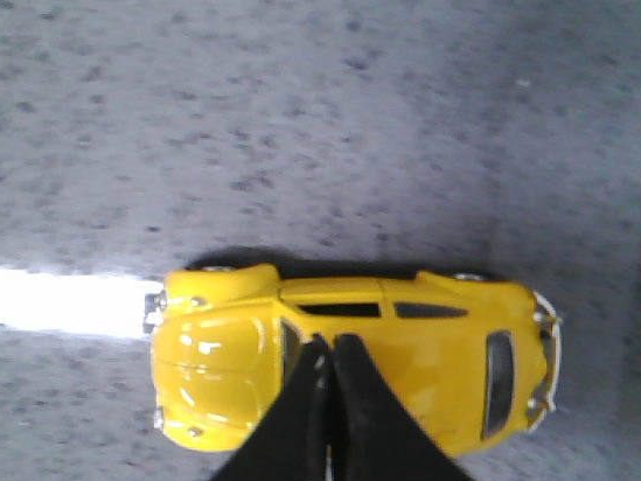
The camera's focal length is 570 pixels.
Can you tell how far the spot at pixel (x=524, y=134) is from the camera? Relative to the camera, the spot at pixel (x=524, y=134) sits at a depth of 166 millimeters.
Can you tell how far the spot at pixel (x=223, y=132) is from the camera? Relative to the camera, the spot at pixel (x=223, y=132) sits at a depth of 164 millimeters.
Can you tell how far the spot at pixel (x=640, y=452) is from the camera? Relative to the camera, the spot at pixel (x=640, y=452) sits at a depth of 176 millimeters.
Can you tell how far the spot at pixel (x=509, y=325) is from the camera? Relative to the camera, the spot at pixel (x=509, y=325) sits at a depth of 148 millimeters.
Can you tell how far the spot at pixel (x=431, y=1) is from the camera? Relative to the camera, the spot at pixel (x=431, y=1) sits at a depth of 161 millimeters.
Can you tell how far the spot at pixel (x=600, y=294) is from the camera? Relative to the camera, the spot at pixel (x=600, y=294) sits at a depth of 171 millimeters.
